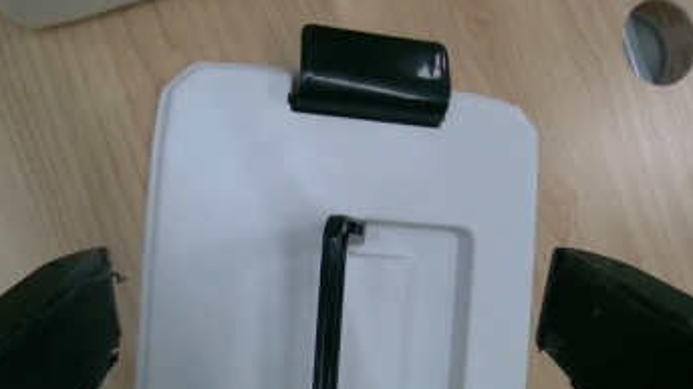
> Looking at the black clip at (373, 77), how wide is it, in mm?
34 millimetres
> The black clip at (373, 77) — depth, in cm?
18 centimetres
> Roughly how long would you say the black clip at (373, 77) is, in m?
0.07 metres
